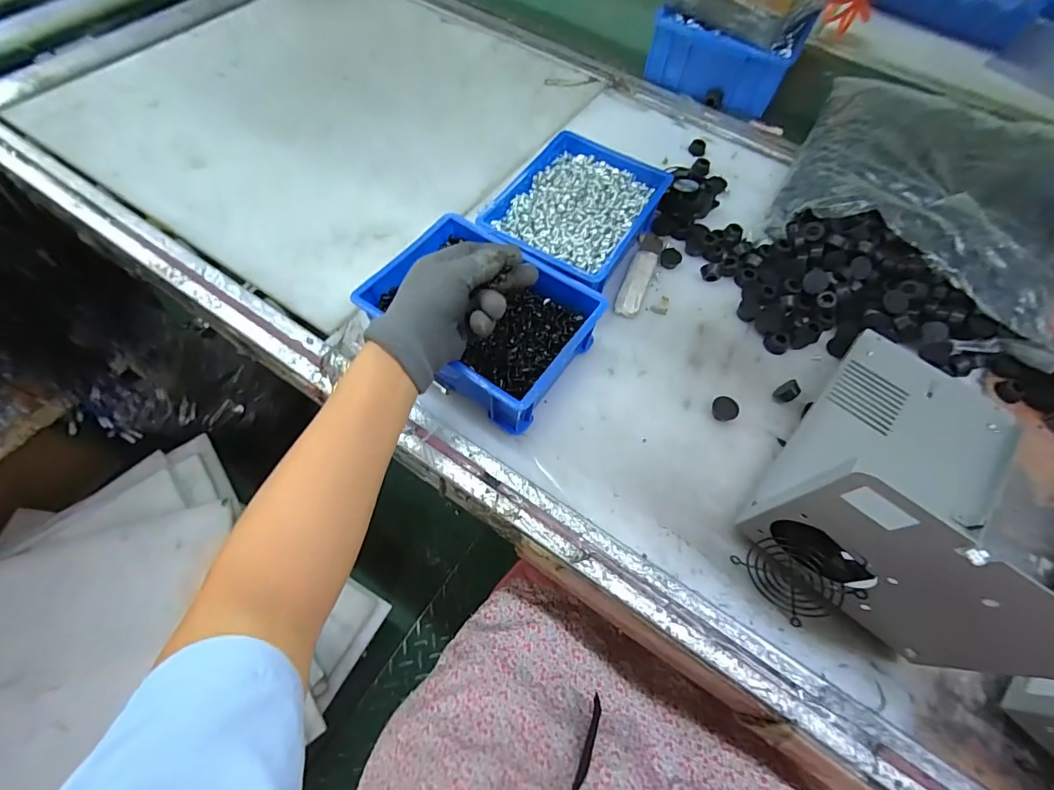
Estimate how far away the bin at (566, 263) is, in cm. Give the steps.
Edges: (519, 174), (639, 237)
Real span ~ 15.4 cm
Span in pixels = sqrt((639 - 519)**2 + (237 - 174)**2) = 136 px
Focal length ~ 460 px
Distance from the camera = focal length * real span / span in pixels = 460 * 15.4 / 136 = 52.1 cm
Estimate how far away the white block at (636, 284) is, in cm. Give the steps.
Edges: (647, 251), (623, 316)
Real span ~ 7.9 cm
Span in pixels = sqrt((647 - 623)**2 + (316 - 251)**2) = 69 px
Distance from the camera = focal length * real span / span in pixels = 460 * 7.9 / 69 = 52.7 cm
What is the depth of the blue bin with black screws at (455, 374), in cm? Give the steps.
Edges: (354, 290), (530, 426)
Real span ~ 21.5 cm
Span in pixels = sqrt((530 - 354)**2 + (426 - 290)**2) = 222 px
Distance from the camera = focal length * real span / span in pixels = 460 * 21.5 / 222 = 44.5 cm
